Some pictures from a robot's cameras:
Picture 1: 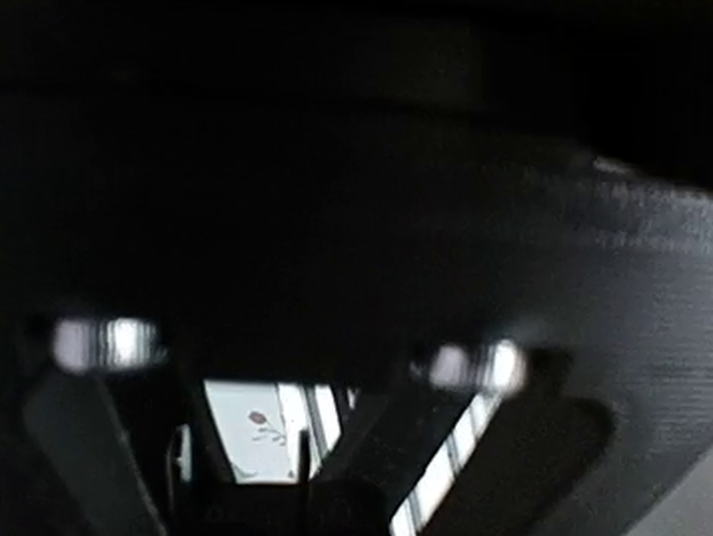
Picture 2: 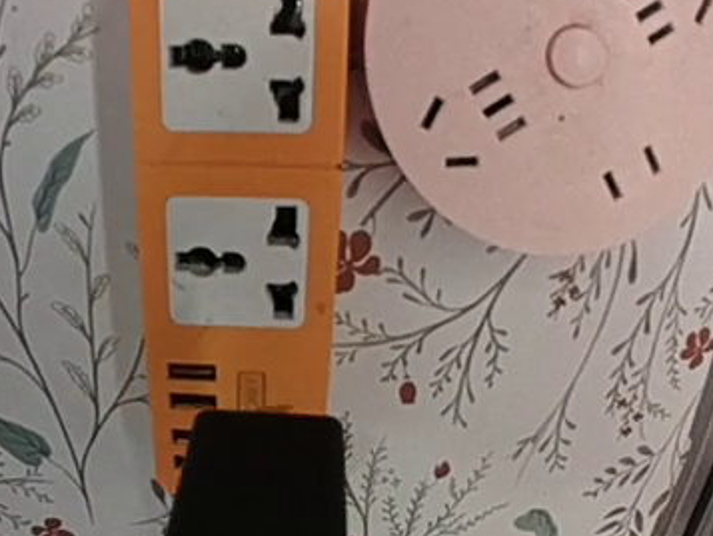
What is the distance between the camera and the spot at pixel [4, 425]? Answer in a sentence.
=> Seen from the camera, the spot at pixel [4, 425] lies at a depth of 214mm.
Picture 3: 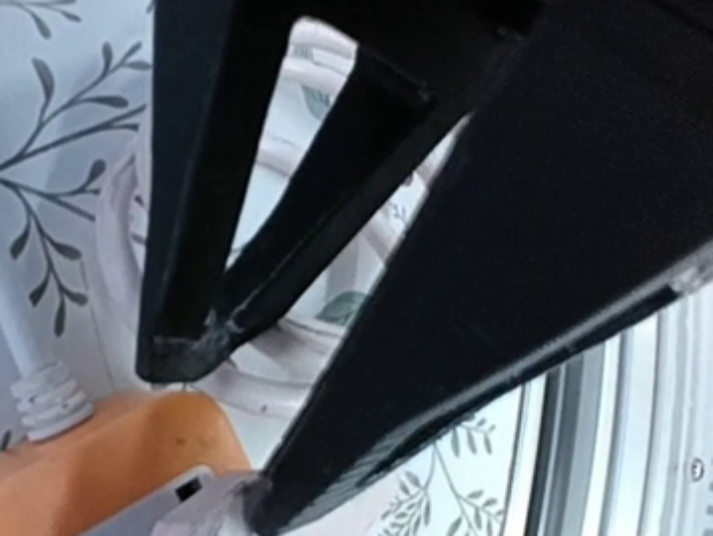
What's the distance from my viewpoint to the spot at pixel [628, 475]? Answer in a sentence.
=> The estimated depth of the spot at pixel [628, 475] from the camera is 242mm.
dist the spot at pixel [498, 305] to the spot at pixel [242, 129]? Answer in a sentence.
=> Measured point to point, the spot at pixel [498, 305] and the spot at pixel [242, 129] are 41mm apart.
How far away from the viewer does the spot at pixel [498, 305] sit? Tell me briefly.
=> The spot at pixel [498, 305] is at a depth of 54mm.
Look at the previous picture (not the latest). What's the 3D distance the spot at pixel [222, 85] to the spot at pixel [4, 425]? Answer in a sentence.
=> The spot at pixel [222, 85] and the spot at pixel [4, 425] are 152mm apart.
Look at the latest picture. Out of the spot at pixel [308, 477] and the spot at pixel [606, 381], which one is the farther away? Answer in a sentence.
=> Seen from the camera, of the spot at pixel [308, 477] and the spot at pixel [606, 381] the further one is the spot at pixel [606, 381].
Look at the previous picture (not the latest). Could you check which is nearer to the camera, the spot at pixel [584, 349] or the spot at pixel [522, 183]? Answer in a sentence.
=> Weighing the spot at pixel [584, 349] against the spot at pixel [522, 183] for camera distance, the nearer is the spot at pixel [522, 183].
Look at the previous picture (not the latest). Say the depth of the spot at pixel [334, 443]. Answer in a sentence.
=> From where the picture was taken, the spot at pixel [334, 443] is about 107mm away.
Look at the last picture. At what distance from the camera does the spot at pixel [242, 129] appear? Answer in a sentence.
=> The spot at pixel [242, 129] lies at roughly 79mm from the camera.
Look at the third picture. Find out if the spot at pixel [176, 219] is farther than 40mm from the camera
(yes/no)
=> yes
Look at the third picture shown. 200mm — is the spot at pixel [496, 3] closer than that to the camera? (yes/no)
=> yes
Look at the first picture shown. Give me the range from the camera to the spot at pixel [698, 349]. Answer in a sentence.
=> Measured from the camera, the spot at pixel [698, 349] is 39mm away.
